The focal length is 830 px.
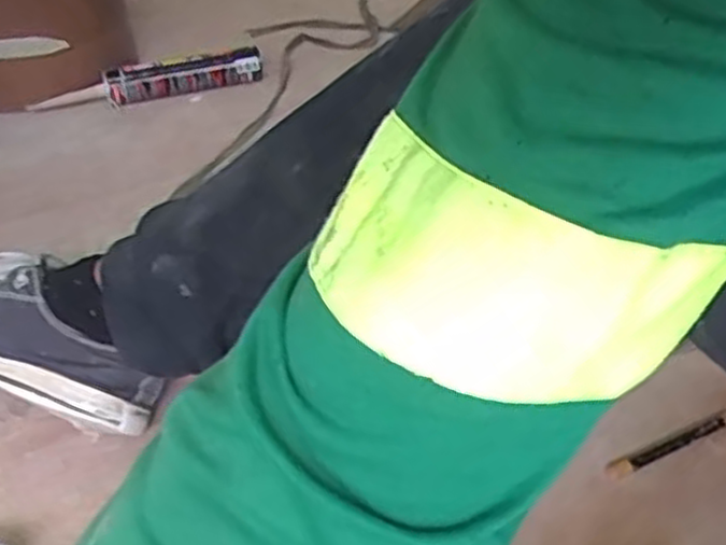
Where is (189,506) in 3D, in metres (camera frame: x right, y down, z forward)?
(-0.047, 0.064, 0.228)

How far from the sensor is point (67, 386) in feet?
1.896

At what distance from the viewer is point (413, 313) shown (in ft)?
0.653

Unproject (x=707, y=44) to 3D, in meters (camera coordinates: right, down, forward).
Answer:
(0.072, -0.048, 0.173)

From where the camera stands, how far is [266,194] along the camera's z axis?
1.712ft

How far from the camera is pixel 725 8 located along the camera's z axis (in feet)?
0.558

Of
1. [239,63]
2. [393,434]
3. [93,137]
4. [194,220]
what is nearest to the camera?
[393,434]

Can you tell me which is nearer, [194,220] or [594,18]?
[594,18]

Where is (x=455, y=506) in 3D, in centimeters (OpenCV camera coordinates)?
(2.5, 6.2, 22.1)

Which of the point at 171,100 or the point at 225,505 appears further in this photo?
the point at 171,100

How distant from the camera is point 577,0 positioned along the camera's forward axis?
0.181m

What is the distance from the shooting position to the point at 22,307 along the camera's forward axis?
59.5 centimetres

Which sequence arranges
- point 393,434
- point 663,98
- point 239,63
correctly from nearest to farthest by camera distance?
point 663,98
point 393,434
point 239,63

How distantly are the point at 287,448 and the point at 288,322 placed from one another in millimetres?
34

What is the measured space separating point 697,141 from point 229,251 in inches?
15.21

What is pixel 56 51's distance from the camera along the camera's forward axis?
1086 millimetres

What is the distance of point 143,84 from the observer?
1094 mm

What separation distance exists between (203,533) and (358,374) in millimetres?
64

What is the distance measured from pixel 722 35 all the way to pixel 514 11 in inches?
1.88

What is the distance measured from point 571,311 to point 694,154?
0.045m

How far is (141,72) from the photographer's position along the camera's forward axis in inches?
42.98

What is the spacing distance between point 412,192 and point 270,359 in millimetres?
61

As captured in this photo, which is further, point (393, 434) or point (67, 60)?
point (67, 60)
